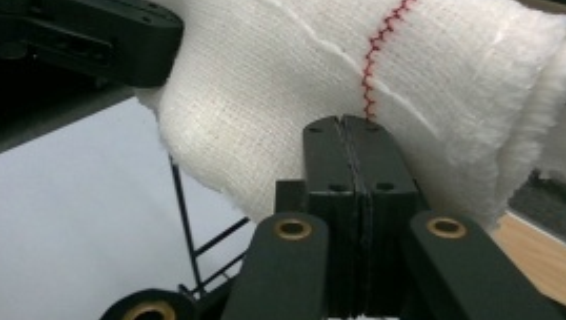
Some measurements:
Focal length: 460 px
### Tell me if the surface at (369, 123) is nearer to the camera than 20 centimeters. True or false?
True

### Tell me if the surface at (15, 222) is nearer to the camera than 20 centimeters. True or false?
False

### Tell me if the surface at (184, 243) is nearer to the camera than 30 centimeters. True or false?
False

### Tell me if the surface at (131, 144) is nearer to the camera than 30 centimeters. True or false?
False

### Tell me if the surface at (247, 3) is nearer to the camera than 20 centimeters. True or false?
True

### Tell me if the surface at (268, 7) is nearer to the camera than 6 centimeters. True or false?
False

